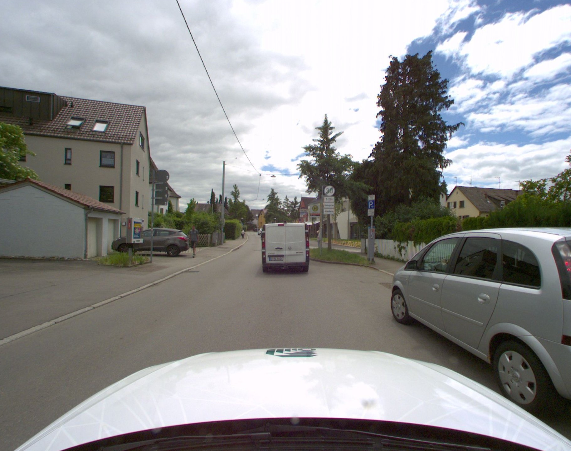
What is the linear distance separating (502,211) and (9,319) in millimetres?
11489

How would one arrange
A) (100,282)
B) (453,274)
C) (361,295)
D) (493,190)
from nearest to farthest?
1. (453,274)
2. (361,295)
3. (100,282)
4. (493,190)

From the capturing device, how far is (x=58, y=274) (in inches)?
382

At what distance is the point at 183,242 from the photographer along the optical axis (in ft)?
60.7

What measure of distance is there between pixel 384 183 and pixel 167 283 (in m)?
16.2

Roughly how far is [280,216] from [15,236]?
221ft

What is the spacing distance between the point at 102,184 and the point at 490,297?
2730 centimetres

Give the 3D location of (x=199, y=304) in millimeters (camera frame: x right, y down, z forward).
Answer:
(-1884, 1734, 6707)

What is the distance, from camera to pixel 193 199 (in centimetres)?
3385

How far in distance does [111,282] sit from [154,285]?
1.21 meters

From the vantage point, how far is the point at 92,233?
51.9 ft

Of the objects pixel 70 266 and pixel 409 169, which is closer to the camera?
pixel 70 266

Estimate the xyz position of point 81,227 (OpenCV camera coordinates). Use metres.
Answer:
(-9.15, 0.09, 13.73)

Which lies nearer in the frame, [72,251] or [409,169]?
[72,251]

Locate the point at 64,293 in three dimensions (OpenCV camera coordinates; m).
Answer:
(-5.31, 1.61, 7.33)

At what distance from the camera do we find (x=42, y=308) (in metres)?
6.03

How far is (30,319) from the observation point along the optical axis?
5297 mm

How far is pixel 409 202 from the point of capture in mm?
21532

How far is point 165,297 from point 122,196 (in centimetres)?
2044

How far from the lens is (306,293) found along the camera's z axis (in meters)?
7.72

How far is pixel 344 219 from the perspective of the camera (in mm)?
48797

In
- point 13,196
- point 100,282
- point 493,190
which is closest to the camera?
point 100,282

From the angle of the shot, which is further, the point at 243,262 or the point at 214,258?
the point at 214,258
